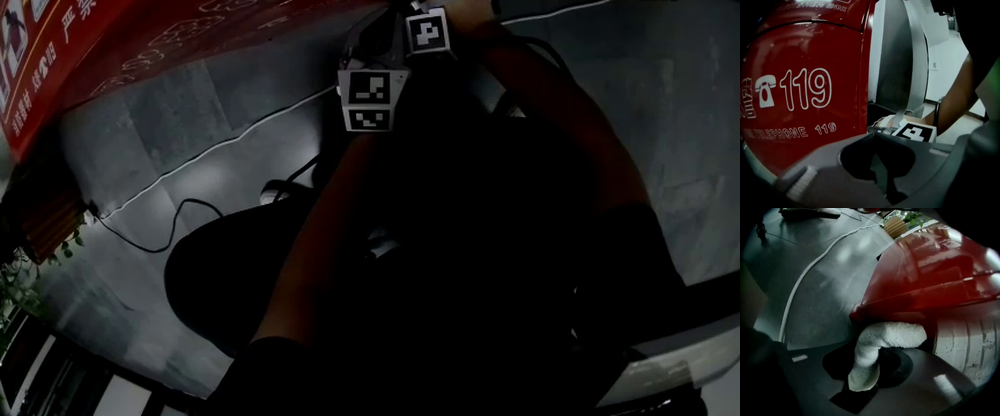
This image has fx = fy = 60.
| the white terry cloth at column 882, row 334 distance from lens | 3.2 inches |
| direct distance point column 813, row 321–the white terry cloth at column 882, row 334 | 4.6 inches |
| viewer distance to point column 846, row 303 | 5.0 inches |
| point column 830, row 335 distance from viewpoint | 3.9 inches |
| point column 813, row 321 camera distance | 3.3 inches |
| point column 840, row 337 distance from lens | 4.3 inches |
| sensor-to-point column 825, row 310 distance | 3.9 inches |
